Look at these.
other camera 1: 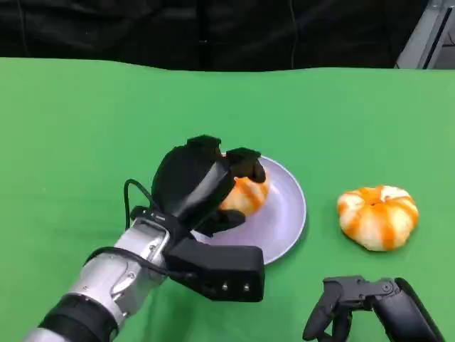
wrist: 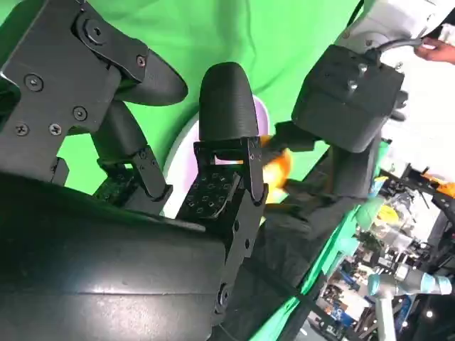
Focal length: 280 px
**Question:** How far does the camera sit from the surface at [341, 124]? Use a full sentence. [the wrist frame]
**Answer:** The range from the camera to the surface at [341, 124] is 7.3 inches.

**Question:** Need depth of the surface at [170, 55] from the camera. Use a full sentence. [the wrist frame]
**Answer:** The range from the camera to the surface at [170, 55] is 10.0 inches.

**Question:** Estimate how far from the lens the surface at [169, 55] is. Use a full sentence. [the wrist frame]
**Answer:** Along the camera's viewing axis, the surface at [169, 55] is 10.0 inches out.

